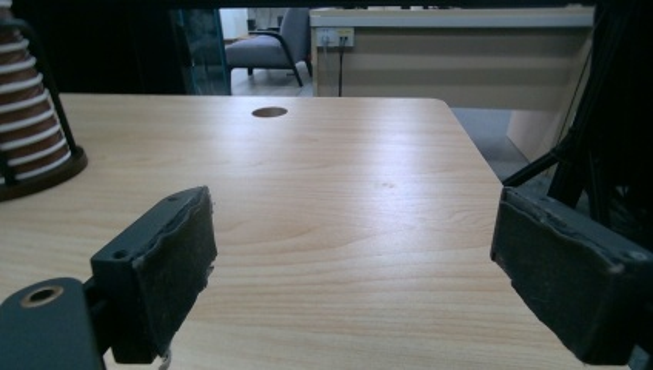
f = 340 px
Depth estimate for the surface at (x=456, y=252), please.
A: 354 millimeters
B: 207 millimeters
B

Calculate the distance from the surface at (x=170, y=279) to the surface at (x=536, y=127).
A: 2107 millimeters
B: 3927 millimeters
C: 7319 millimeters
A

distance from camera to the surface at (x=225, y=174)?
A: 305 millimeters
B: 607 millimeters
A

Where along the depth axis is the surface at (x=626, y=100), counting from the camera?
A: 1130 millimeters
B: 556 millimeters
A

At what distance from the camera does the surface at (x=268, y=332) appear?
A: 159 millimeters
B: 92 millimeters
A

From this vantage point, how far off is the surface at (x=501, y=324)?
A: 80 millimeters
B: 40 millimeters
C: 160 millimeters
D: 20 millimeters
C

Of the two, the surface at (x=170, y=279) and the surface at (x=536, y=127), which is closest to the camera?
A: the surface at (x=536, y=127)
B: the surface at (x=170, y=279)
B

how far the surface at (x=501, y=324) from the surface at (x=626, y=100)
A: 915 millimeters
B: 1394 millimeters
B

